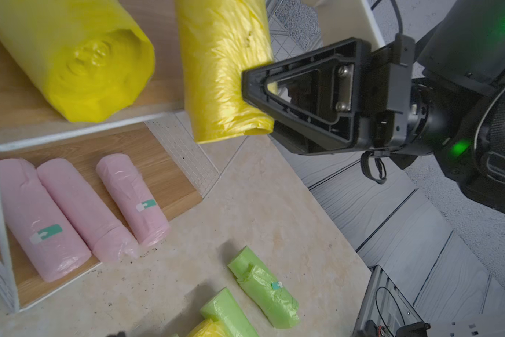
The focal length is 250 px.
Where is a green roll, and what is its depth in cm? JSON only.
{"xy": [223, 310], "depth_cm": 34.4}
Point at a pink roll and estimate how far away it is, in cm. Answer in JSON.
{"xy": [120, 176], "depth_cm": 34.2}
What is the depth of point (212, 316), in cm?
34.0
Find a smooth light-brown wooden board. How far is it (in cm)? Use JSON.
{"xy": [176, 195], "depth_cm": 43.2}
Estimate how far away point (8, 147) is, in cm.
10.6
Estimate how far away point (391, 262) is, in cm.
72.0
